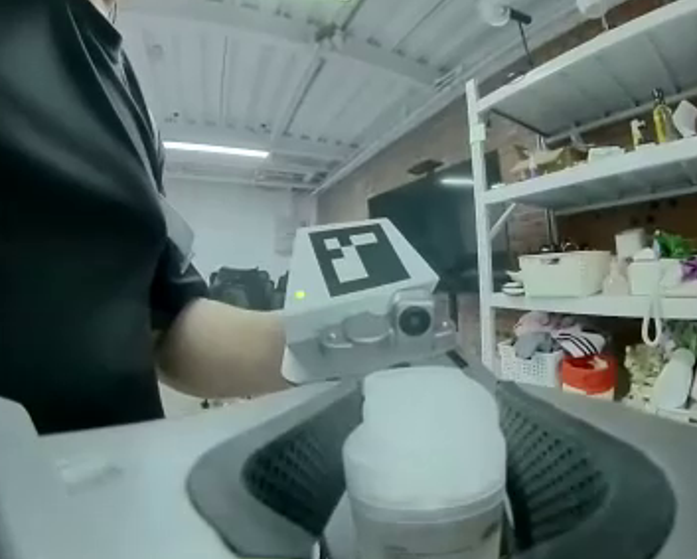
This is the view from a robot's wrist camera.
Please determine how far apart the spot at pixel (634, 91) and the spot at pixel (557, 44) are.
[A] 43 cm [B] 76 cm
=> [B]
checking depth order, the spot at pixel (557, 44) or the spot at pixel (287, 56) nearer the camera?
[A] the spot at pixel (557, 44) [B] the spot at pixel (287, 56)
=> [A]
I need the actual distance from the spot at pixel (316, 52) to the spot at pixel (287, 56), not the on-screen one.
[A] 46 cm [B] 25 cm
=> [A]
